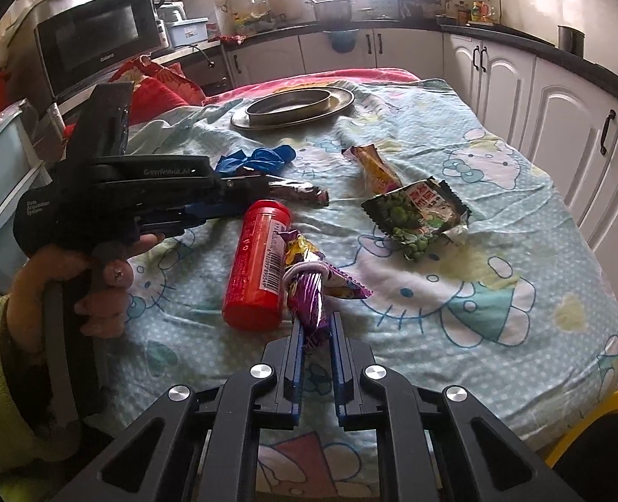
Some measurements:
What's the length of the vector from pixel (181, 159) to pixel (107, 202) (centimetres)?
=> roughly 4.6 centimetres
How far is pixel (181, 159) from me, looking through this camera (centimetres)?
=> roughly 12.3 centimetres
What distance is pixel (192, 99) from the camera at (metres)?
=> roughly 0.465 metres
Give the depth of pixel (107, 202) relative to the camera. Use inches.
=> roughly 4.0 inches
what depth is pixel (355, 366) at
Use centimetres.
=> roughly 8.2 centimetres
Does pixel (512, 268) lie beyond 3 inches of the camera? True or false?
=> true
